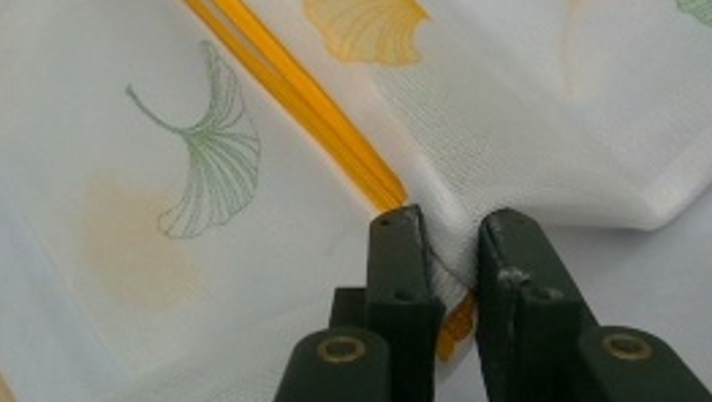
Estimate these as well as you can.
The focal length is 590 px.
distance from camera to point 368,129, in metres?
It's roughly 0.139 metres from the lens.
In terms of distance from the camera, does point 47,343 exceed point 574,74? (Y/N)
Y
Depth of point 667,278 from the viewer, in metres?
The camera is 0.132 metres from point 667,278.
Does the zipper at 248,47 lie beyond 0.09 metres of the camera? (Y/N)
Y
